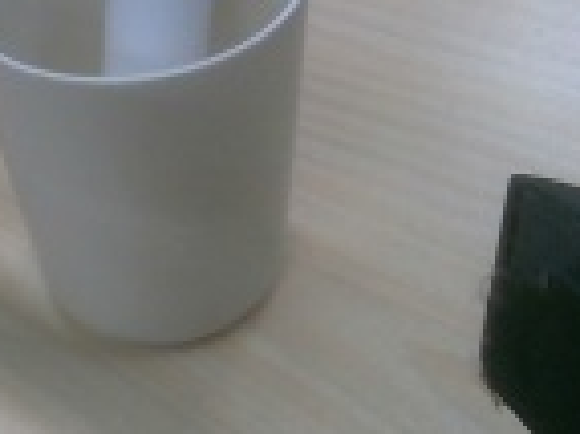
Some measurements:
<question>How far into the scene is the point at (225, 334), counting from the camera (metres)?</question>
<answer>0.24 metres</answer>
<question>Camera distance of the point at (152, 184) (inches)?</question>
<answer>7 inches</answer>
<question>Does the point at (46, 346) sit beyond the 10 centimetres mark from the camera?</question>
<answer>yes</answer>
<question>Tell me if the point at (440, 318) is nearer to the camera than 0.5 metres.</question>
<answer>yes</answer>
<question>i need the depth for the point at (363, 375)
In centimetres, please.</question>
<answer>24 centimetres</answer>
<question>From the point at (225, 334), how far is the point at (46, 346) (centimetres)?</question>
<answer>5 centimetres</answer>
